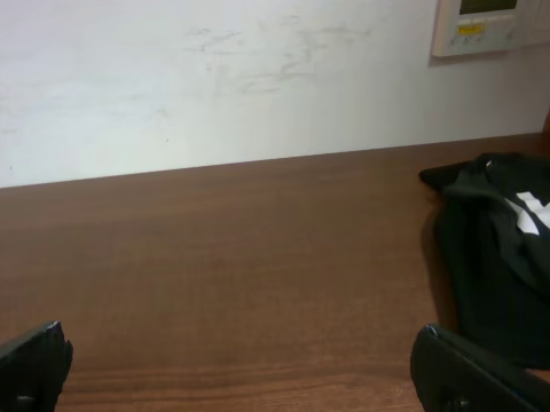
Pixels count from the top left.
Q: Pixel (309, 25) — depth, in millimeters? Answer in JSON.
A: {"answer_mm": 542}
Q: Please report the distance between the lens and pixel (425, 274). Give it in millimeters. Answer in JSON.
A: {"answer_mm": 367}
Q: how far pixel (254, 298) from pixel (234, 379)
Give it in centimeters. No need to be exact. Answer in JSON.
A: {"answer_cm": 8}
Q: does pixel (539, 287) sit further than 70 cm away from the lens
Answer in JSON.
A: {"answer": false}
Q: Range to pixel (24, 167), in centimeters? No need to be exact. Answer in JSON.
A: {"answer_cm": 58}
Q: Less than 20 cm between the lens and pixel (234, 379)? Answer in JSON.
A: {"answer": false}
